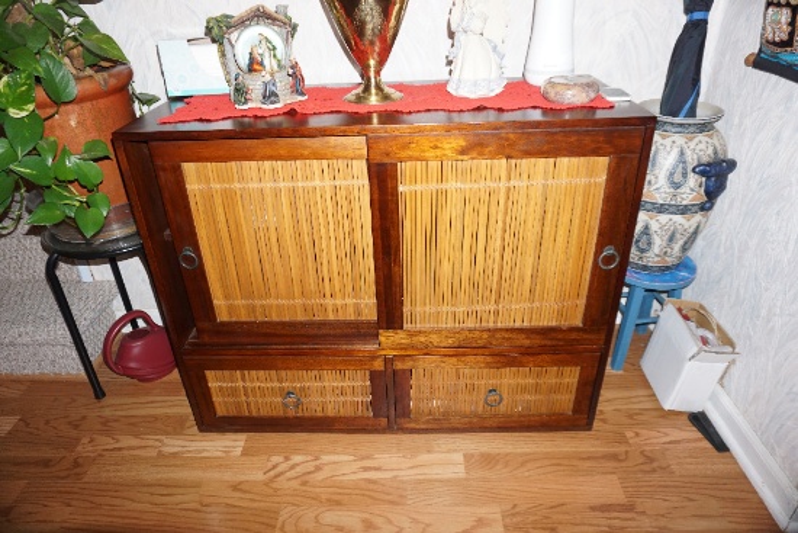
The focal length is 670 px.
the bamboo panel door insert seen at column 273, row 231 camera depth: 128.0 centimeters
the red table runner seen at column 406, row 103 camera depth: 127.2 centimeters
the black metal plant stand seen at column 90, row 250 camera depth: 134.6 centimeters
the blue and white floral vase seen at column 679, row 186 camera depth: 140.7 centimeters
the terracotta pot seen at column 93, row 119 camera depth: 131.2 centimeters
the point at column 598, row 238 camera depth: 126.8 centimeters
